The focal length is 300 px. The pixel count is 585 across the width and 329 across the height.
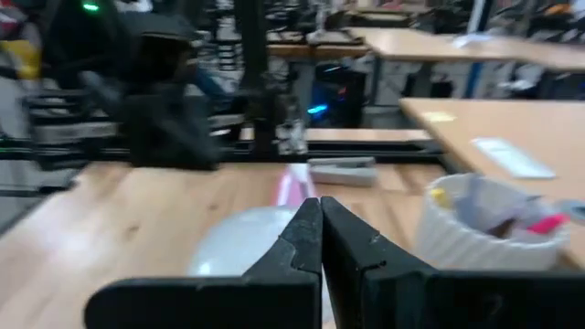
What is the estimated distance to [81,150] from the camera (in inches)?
8.72

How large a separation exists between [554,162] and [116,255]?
853 millimetres

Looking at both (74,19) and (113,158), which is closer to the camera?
(74,19)

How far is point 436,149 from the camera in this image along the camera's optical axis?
63.0 cm

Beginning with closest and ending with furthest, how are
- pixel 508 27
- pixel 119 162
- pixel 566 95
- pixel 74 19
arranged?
1. pixel 74 19
2. pixel 119 162
3. pixel 566 95
4. pixel 508 27

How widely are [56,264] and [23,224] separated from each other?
0.126 meters

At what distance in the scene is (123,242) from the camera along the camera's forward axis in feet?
1.346

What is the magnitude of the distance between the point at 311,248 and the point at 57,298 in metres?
0.401

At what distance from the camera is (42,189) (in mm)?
521

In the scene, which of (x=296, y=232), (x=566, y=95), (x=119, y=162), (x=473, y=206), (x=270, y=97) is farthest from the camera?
(x=566, y=95)

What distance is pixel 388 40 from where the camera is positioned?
220.6 cm

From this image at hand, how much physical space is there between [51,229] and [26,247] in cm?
3.6

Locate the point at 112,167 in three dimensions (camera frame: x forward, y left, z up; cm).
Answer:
(59.5, 36.1, -1.0)

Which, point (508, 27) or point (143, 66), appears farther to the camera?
point (508, 27)

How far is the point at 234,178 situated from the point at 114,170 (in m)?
0.245

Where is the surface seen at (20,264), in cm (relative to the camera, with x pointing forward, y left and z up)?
(37.4, 34.5, -13.0)

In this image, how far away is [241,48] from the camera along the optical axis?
509mm

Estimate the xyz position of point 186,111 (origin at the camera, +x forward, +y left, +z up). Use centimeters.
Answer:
(24.0, 8.6, 4.2)

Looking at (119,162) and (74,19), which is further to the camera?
(119,162)

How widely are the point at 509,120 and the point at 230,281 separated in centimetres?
106.7

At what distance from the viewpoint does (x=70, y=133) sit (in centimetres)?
20.5

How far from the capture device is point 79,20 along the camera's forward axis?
238mm

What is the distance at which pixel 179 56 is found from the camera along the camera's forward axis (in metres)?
0.252
